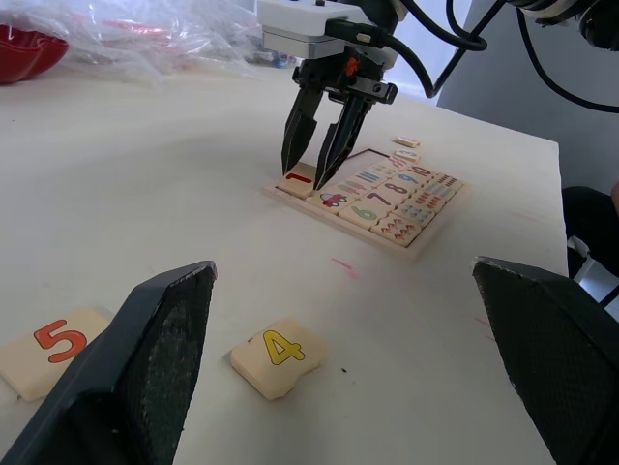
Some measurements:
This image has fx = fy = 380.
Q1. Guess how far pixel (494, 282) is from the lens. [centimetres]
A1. 9.3

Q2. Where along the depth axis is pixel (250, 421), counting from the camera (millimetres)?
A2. 130

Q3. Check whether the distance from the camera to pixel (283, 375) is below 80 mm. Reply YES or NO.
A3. NO.

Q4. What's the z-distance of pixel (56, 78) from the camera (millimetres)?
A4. 463

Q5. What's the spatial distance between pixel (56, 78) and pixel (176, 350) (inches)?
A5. 20.8

